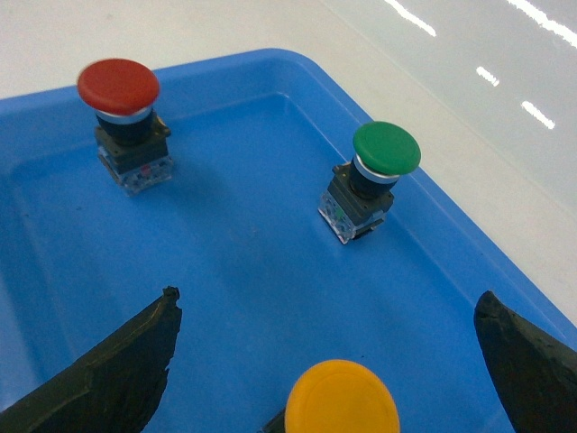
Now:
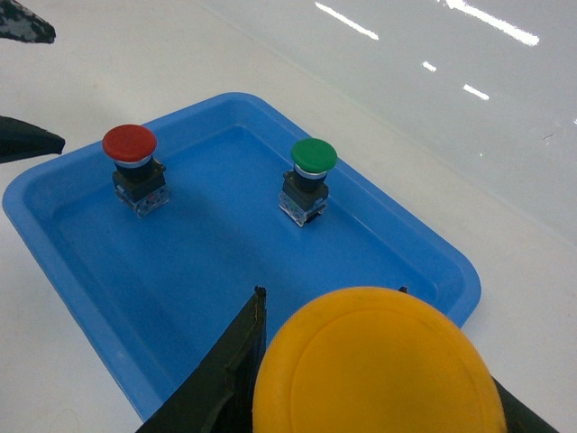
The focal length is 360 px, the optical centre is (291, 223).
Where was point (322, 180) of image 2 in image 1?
[389, 187]
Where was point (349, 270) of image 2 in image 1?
[402, 317]
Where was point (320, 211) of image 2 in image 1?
[373, 227]
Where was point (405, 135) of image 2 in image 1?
[487, 141]
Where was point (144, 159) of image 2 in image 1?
[139, 113]
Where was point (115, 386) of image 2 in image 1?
out of view
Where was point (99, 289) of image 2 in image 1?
[46, 292]
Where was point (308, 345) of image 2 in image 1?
moved
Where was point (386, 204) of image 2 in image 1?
[468, 233]
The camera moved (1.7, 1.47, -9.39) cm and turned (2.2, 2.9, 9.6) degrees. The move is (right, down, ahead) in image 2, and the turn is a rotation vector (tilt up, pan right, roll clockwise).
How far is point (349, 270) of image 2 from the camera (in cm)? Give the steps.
Same point in image 1: (402, 317)
Lens distortion: small
With the camera's turn undone = (402, 317) rotated by (-2.2, -2.9, -9.6) degrees = (398, 312)
Disparity in x = 398 - 349 = 49 px
Pixels from centre = 398 - 291 = 107 px
Depth = (focal length * move right - pixels from centre * move ahead) / disparity = (360 * 1.7 - 107 * (-9.39)) / 49 = (612 - (-1004.73)) / 49 = 1616.73 / 49 = 33.0 cm
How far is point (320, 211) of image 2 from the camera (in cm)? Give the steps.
Same point in image 1: (373, 227)
Lens distortion: small
With the camera's turn undone = (373, 227) rotated by (-2.2, -2.9, -9.6) degrees = (355, 229)
Disparity in x = 355 - 320 = 35 px
Pixels from centre = 355 - 291 = 64 px
Depth = (focal length * move right - pixels from centre * move ahead) / disparity = (360 * 1.7 - 64 * (-9.39)) / 35 = (612 - (-600.96)) / 35 = 1212.96 / 35 = 34.7 cm
